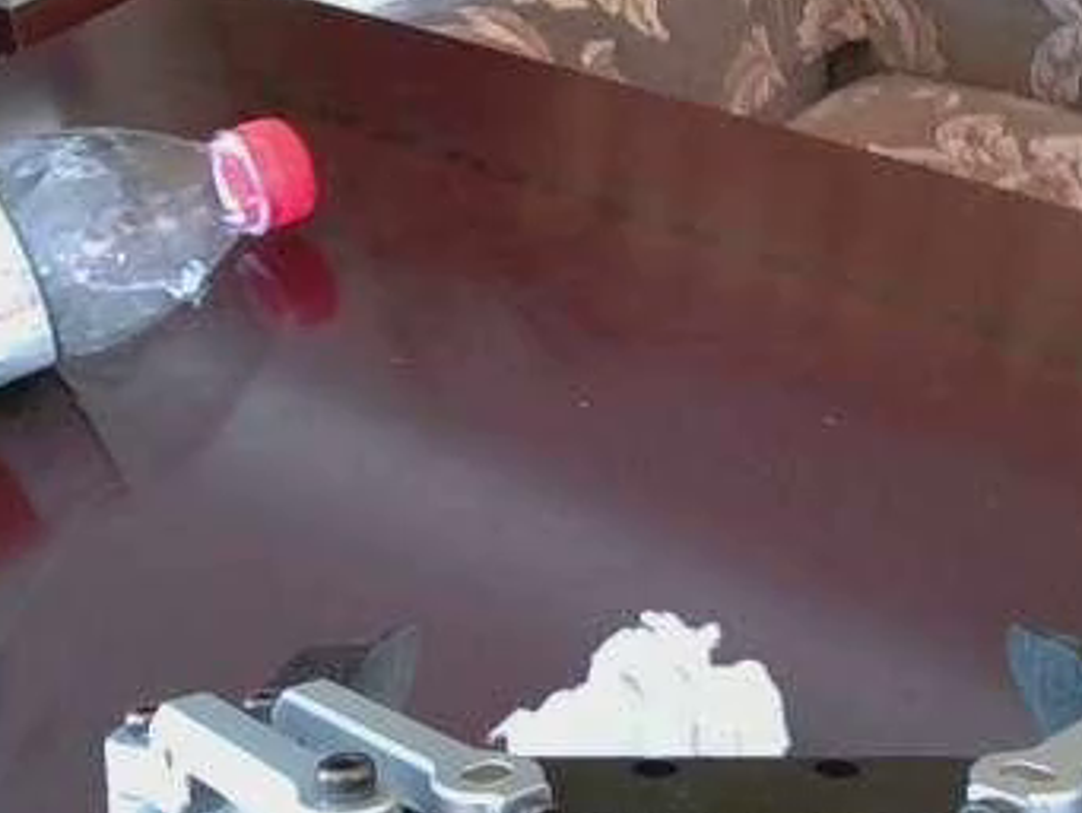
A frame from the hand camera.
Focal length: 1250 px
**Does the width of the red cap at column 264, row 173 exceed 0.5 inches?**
yes

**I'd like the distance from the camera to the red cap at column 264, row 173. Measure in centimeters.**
about 37 centimeters

